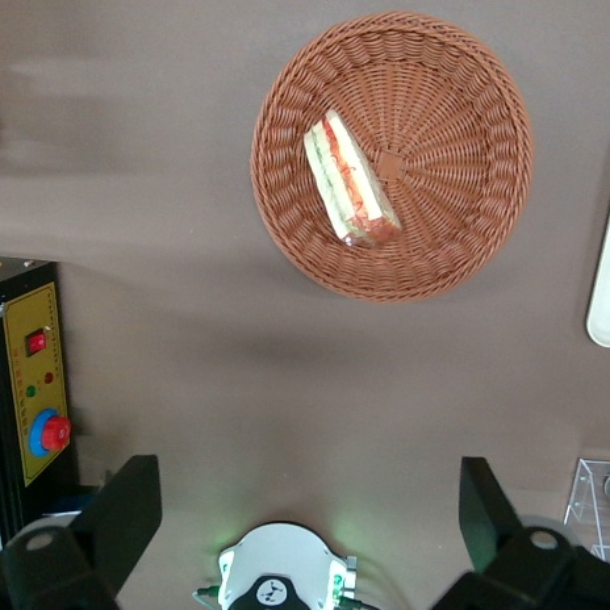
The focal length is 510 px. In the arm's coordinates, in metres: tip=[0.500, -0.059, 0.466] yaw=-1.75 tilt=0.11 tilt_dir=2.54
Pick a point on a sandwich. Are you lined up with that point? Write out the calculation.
Sandwich: at (351, 180)
Spot straight below the gripper: (357, 241)
Offset right in the picture ≈ -0.001 m
Offset up in the picture ≈ 0.075 m
Picture right, in the arm's axes = (cos(yaw), sin(yaw)) = (cos(-1.75), sin(-1.75)) = (-0.178, -0.984)
Picture up, in the arm's axes = (-sin(yaw), cos(yaw)) = (0.984, -0.178)
Move = offset right · picture right + offset up · picture up = -0.001 · (-0.178, -0.984) + 0.075 · (0.984, -0.178) = (0.074, -0.012) m
New position = tip + move = (0.500, -0.059) + (0.074, -0.012) = (0.574, -0.071) m
Length of the move = √(0.074² + (-0.012)²) = 0.075 m
Lined up (within 0.02 m)? 0.075 ≥ 0.02, so no
